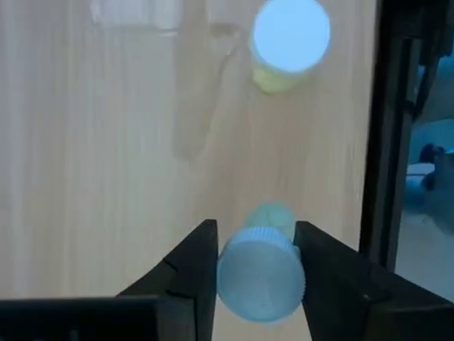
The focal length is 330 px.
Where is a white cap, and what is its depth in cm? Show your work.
Position in the image: (292, 19)
Edge pixels: (252, 36), (329, 36)
Apparent size = 329 − 252 = 77 px
Actual size ≈ 2.6 cm
Distance from the camera = focal length × actual size / apparent size = 330 × 2.6 / 77 = 11.1 cm
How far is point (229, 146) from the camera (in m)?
0.18
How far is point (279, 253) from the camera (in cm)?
9.2
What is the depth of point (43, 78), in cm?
17.8
